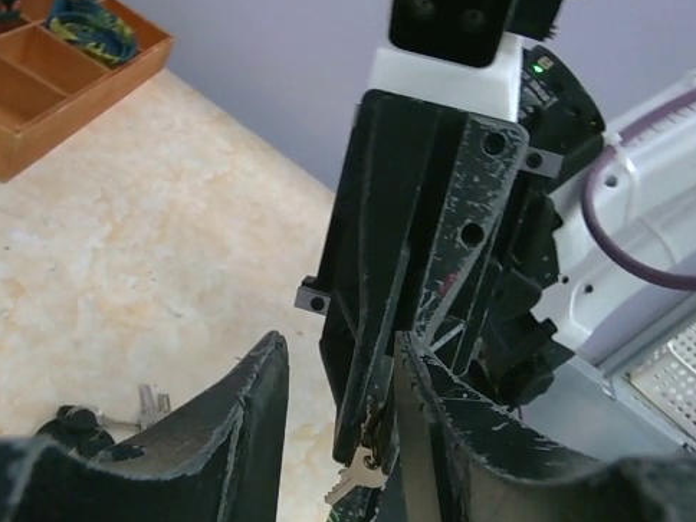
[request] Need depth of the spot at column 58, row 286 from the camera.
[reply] Around 0.408m.
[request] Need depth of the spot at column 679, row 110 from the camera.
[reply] Around 0.341m.
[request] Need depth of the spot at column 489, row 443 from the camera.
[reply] Around 0.077m.
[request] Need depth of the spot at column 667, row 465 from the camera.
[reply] Around 0.033m.
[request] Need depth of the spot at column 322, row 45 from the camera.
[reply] Around 0.732m.
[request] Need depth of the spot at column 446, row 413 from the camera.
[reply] Around 0.090m.
